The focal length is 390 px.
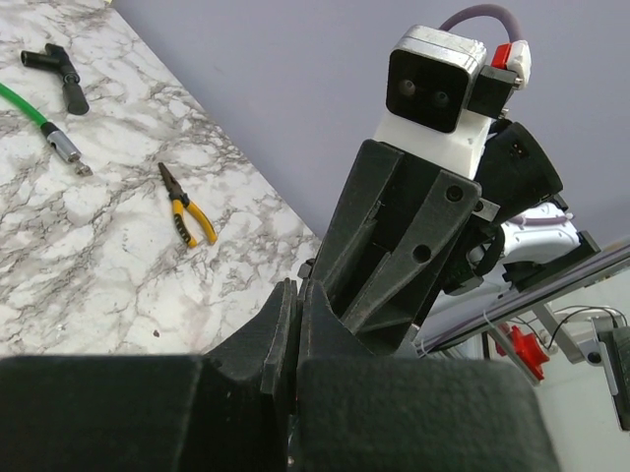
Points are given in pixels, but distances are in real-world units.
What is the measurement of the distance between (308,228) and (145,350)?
0.481m

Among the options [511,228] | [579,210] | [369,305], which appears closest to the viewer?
[369,305]

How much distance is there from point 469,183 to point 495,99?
4.2 cm

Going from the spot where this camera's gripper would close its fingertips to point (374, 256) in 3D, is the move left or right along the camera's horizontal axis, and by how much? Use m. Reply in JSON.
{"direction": "right", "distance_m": 0.037}

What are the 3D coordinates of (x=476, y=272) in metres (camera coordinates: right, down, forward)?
(0.134, 0.027, 0.326)

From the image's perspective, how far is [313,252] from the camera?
0.835 m

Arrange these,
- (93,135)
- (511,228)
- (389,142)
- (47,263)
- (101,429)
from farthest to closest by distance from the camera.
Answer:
(93,135)
(47,263)
(511,228)
(389,142)
(101,429)

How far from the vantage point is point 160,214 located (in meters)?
0.588

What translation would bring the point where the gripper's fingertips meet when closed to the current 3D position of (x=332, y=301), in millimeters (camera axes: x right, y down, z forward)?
(14, 12, 50)

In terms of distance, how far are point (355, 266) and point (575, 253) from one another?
0.391 meters

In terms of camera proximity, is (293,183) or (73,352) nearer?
(73,352)

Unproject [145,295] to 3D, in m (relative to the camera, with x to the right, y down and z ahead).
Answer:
(-0.224, 0.071, 0.497)

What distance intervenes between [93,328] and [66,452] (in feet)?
1.546

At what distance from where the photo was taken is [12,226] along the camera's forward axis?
42.6 cm

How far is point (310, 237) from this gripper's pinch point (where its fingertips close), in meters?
0.710

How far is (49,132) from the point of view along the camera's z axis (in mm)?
508

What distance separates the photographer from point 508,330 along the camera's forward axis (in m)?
1.410

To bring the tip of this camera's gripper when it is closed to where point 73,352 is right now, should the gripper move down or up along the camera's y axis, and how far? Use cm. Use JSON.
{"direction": "down", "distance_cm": 9.9}

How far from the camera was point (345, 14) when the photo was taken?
2.252ft

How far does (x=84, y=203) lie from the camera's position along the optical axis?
505mm

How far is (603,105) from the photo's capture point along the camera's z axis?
0.625 meters

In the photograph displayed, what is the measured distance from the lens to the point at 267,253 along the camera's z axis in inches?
28.40

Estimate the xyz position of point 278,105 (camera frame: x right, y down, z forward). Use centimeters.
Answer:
(-8.4, -28.1, 80.1)

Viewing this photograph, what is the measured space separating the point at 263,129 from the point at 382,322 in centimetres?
71.8

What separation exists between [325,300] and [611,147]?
2.452 ft

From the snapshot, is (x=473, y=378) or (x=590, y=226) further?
(x=590, y=226)

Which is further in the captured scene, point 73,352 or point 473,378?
point 73,352
